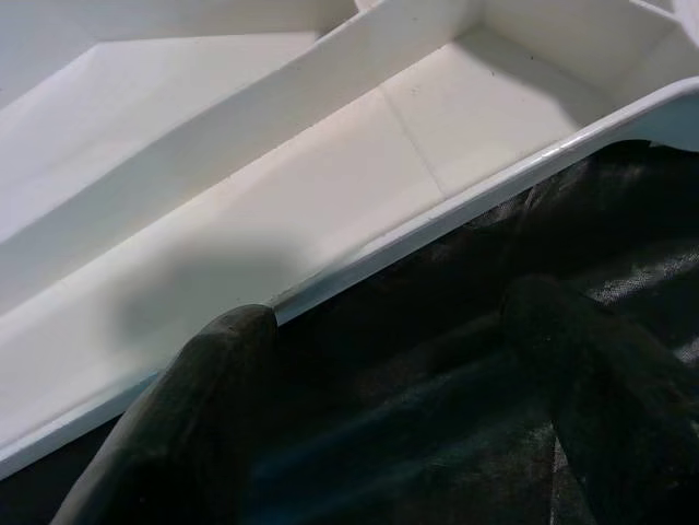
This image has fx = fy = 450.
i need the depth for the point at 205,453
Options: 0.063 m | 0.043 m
0.063 m
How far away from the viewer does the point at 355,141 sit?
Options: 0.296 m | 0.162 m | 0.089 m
0.162 m
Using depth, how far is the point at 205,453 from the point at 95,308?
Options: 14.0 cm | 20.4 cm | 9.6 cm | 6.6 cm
14.0 cm
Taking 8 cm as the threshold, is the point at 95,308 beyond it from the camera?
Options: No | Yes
Yes
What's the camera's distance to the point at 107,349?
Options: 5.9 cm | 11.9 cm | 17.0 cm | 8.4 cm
17.0 cm
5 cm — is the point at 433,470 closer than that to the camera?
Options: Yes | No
No
